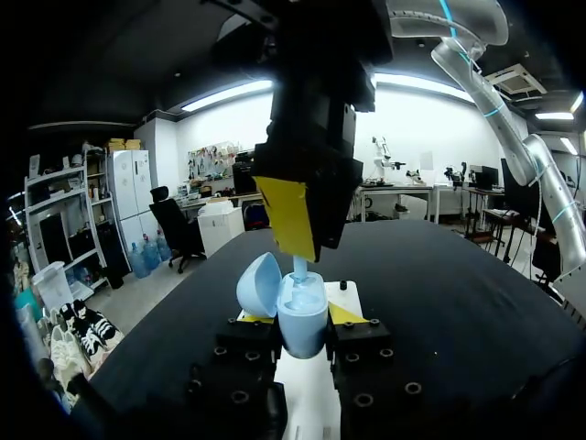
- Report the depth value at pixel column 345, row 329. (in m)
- 0.08 meters
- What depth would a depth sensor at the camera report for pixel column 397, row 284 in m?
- 0.28 meters
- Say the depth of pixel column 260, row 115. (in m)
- 2.77 meters
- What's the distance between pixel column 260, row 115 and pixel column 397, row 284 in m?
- 3.35 meters
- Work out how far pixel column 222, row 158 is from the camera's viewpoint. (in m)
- 2.98 meters
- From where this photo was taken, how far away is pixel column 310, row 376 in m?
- 0.14 meters
